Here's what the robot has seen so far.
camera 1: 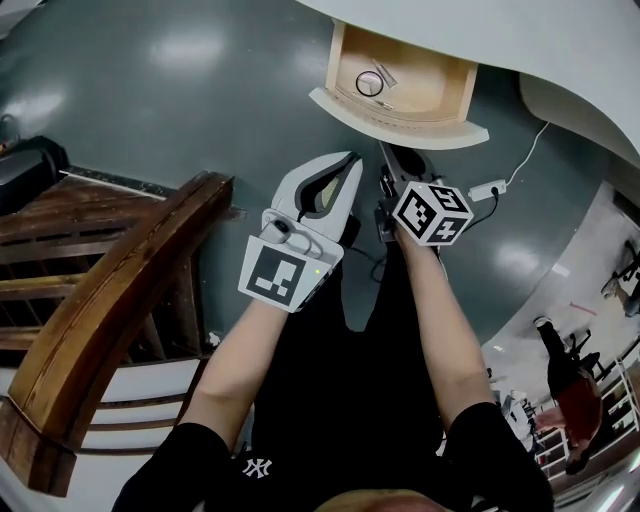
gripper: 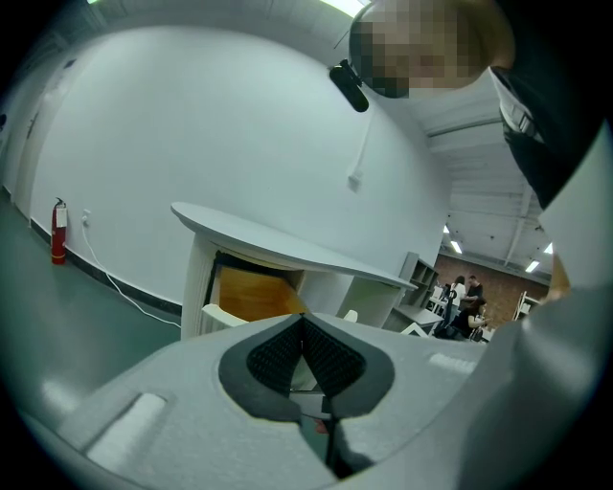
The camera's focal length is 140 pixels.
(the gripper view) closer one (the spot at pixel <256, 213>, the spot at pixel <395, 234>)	The spot at pixel <256, 213>.
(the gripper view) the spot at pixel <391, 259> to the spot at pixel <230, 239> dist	1.435 metres.
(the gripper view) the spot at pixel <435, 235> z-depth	1.578 metres.
